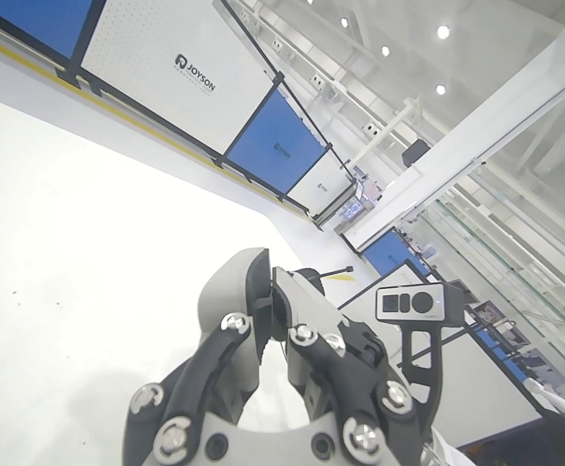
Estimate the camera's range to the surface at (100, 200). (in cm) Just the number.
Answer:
31.8
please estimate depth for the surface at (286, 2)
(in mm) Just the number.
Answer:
5958
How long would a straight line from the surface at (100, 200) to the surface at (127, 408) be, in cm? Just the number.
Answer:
25.3
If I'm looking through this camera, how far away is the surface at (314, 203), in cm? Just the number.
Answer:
388.7
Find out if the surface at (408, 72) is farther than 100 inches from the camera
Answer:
Yes.
